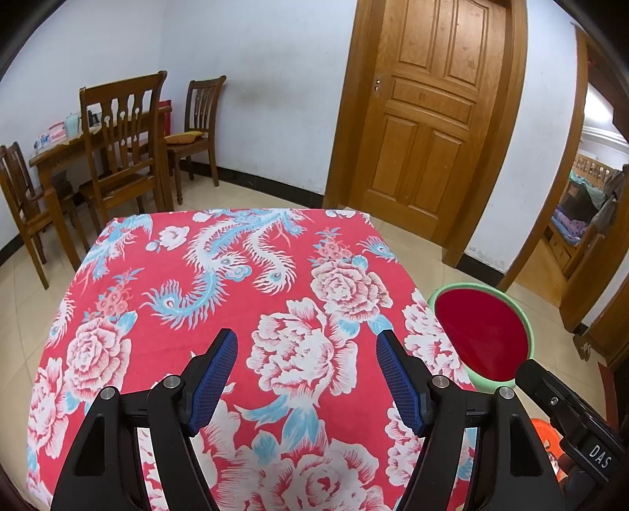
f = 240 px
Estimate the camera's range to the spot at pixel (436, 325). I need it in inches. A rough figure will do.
12
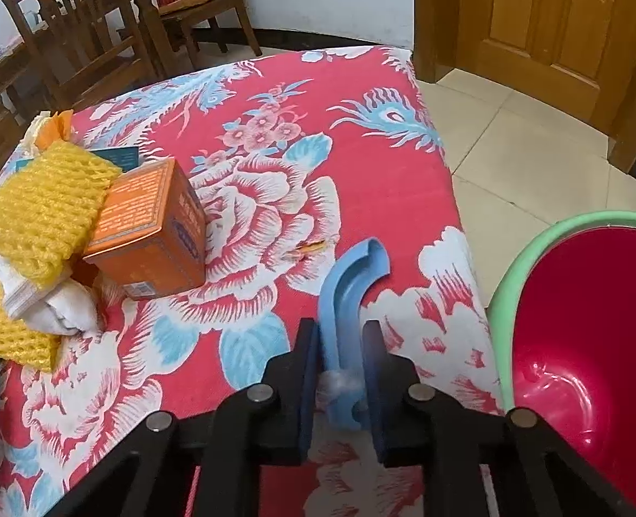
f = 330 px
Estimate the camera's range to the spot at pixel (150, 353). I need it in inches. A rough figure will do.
6
